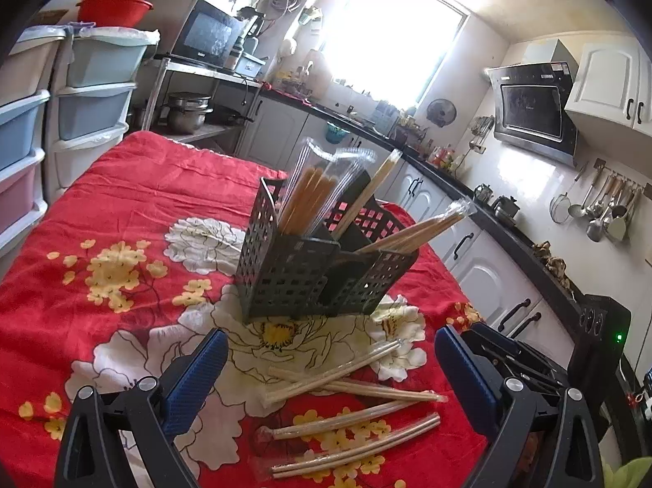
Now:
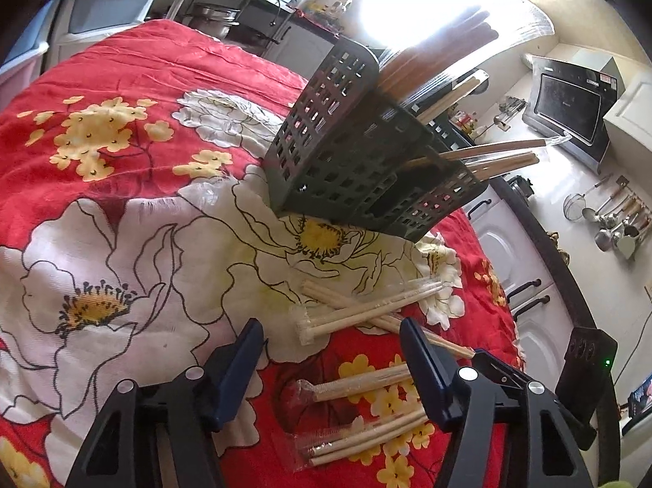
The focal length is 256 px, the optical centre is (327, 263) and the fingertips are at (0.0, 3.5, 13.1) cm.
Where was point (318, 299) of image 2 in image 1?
[278, 377]
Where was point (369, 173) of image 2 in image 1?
[303, 282]
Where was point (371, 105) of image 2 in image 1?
[282, 245]
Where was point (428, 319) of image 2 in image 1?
[380, 376]
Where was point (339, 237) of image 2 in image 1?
[291, 331]
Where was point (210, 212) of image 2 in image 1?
[200, 331]
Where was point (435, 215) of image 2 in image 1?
[381, 289]
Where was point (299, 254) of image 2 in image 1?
[263, 348]
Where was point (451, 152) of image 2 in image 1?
[367, 246]
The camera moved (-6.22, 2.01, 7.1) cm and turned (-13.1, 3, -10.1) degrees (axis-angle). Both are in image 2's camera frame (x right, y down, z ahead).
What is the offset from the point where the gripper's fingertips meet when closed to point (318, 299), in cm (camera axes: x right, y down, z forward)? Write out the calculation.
In image 1: (278, 377)
Lens distortion: too large to triangulate
Depth ≈ 14.8 cm
Right of the camera = (x − centre x) × depth / focal length = (318 − 327) × 14.8 / 256 = -0.5 cm
Down from the camera = (y − centre y) × depth / focal length = (299 − 263) × 14.8 / 256 = 2.1 cm
Offset = (right, down, depth) − fingertips = (-0.5, 2.1, 14.8) − (0.0, 3.5, 13.1) = (-0.5, -1.4, 1.7) cm
Between the fingers? no
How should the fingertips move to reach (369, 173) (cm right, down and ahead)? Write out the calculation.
In image 1: (303, 282)
Lens distortion: small
Without the rotation = (303, 282) rotated by (13.1, -3, 10.1) degrees = (291, 218)
Shift in x = 291 − 369 = -78 px
Pixels from centre = 291 − 327 = -36 px
Depth = (focal length × move right − pixels from centre × move ahead) / shift = (256 × (-6.22) − (-36) × 7.1) / (-78) = (-1592.32 − (-255.6)) / (-78) = -1336.72 / (-78) = 17.1 cm
Right of the camera ≈ 2.9 cm
Down from the camera ≈ -6.4 cm
Offset = (right, down, depth) − fingertips = (2.9, -6.4, 17.1) − (0.0, 3.5, 13.1) = (2.9, -9.9, 4.0) cm
Between the fingers? no
